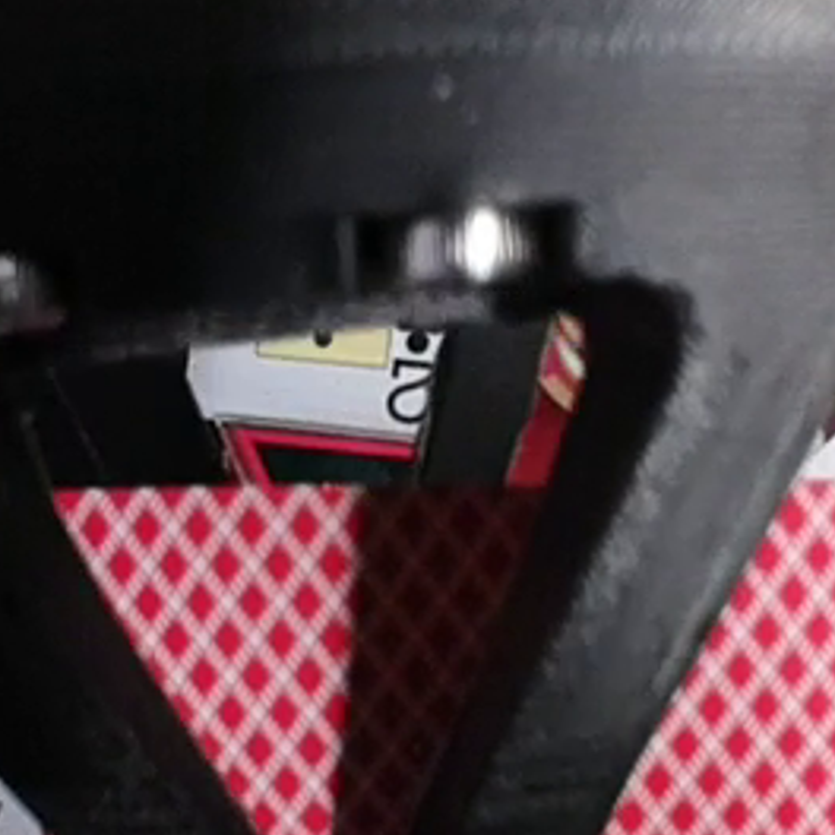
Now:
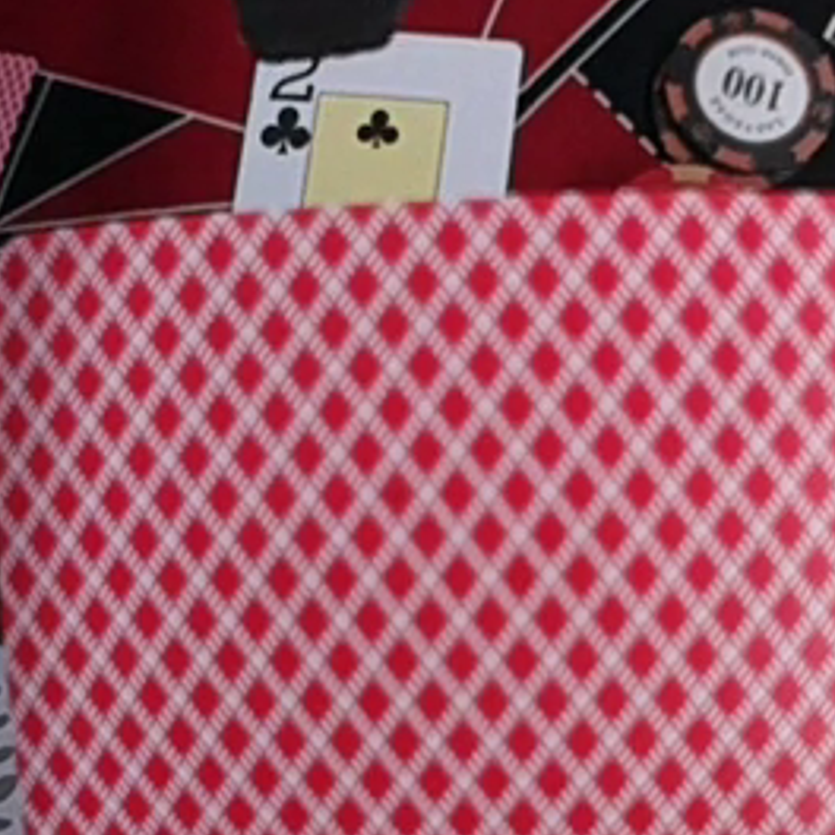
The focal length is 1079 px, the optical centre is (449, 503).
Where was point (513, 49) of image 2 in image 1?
hidden
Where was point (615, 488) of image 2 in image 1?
moved
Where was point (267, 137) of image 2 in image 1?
hidden
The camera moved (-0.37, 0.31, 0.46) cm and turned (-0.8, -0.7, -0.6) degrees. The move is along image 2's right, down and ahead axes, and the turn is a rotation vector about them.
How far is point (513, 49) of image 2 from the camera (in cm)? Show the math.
In image 1: hidden, so can't triangulate
Depth ≈ 23.6 cm
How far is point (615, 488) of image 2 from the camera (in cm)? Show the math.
In image 1: it moved, so can't triangulate
Depth ≈ 6.8 cm
